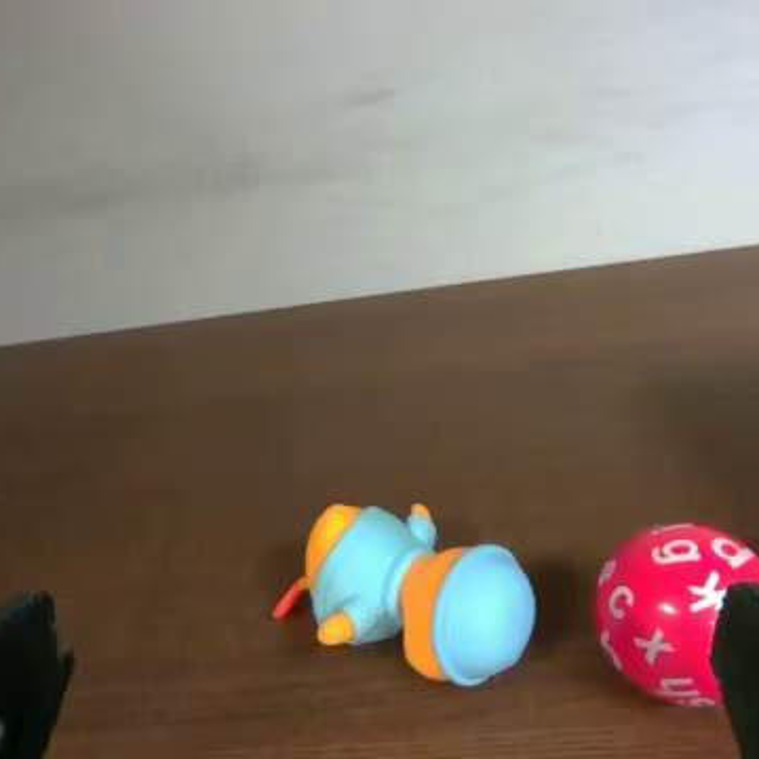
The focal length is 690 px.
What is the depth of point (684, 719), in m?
0.25
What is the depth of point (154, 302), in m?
0.64
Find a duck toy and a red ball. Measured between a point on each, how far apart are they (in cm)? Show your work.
Duck toy: at (452, 597), depth: about 25.5 cm
Red ball: at (673, 570), depth: about 23.3 cm
Gap in the image plane: about 7.6 cm
Depth gap = 25.5 - 23.3 = 2.2 cm
Straight-line distance = sqrt(gap in the image plane^2 + depth gap^2) = sqrt(7.6^2 + 2.2^2) = 7.9 cm
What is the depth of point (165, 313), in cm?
64.0
